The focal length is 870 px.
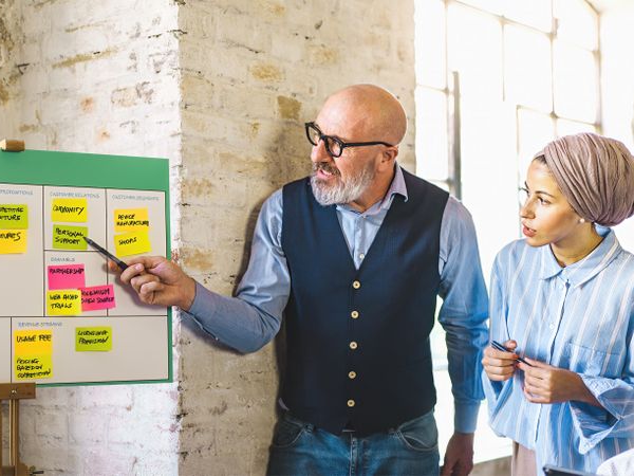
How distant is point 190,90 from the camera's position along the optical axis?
2.56 meters

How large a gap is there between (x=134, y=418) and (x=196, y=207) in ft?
2.17

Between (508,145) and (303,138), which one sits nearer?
(303,138)

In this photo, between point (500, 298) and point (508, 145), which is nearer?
point (500, 298)

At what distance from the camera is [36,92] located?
2.91 m

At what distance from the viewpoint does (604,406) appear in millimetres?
2201

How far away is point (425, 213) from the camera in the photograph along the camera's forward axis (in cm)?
276

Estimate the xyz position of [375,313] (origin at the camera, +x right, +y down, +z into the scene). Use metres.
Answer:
(0.18, 0.23, 2.63)

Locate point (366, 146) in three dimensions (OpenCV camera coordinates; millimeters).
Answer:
(150, -279, 2663)

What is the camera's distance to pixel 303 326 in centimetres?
269

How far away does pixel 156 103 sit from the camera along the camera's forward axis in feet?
8.51

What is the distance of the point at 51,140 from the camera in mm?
2874

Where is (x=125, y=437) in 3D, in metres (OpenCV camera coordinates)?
(-0.58, 0.60, 2.63)

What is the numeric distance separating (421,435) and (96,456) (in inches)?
39.6

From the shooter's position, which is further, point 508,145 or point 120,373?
point 508,145

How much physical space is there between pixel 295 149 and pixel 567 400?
1.20m

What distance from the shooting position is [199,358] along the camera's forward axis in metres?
2.58

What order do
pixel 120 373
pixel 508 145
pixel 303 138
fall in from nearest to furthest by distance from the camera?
pixel 120 373 < pixel 303 138 < pixel 508 145

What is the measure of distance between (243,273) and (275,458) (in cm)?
59

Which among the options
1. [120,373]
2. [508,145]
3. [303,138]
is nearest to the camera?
[120,373]

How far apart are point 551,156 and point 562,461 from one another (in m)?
0.82

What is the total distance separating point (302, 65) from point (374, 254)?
2.34 ft

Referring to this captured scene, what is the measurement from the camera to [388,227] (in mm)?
2694
